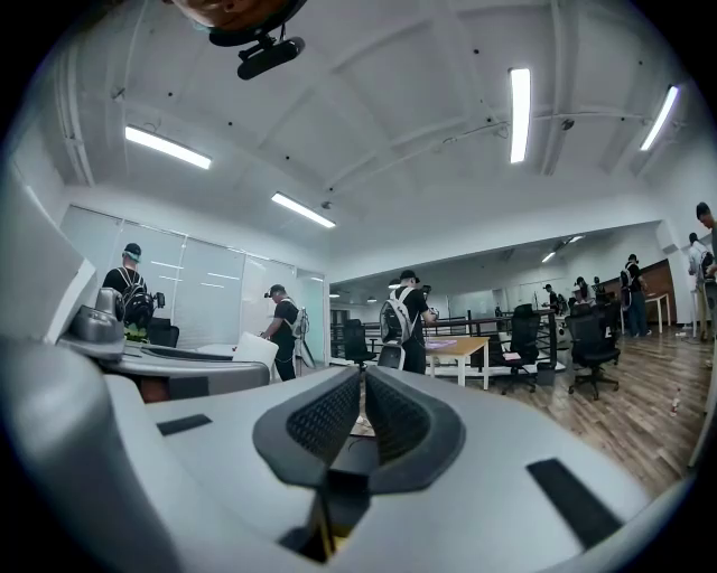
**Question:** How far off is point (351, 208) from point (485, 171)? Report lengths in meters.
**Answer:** It's about 2.962m.

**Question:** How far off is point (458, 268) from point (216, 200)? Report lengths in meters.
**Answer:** It's about 6.784m.

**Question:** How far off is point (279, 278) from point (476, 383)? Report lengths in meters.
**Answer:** It's about 4.032m.

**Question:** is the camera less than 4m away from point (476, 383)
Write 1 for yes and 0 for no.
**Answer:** 1

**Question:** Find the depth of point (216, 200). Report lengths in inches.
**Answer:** It's roughly 96.0in from the lens.

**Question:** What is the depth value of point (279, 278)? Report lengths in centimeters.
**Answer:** 331.1cm, roughly.

